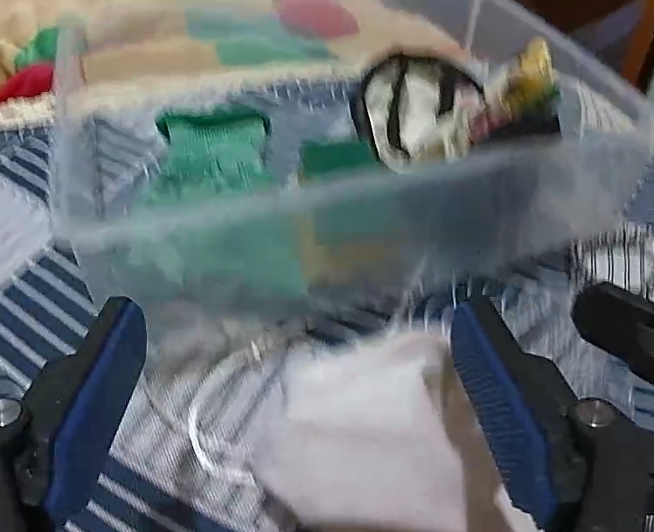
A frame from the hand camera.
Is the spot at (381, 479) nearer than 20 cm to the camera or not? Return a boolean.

true

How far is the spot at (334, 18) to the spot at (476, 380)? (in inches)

about 9.8 in

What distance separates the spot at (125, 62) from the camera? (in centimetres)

about 34.0 cm

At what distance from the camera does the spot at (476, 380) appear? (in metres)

about 0.102 m

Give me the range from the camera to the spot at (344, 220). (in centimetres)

about 16.8 cm

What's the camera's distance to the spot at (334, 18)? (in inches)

about 11.3 in

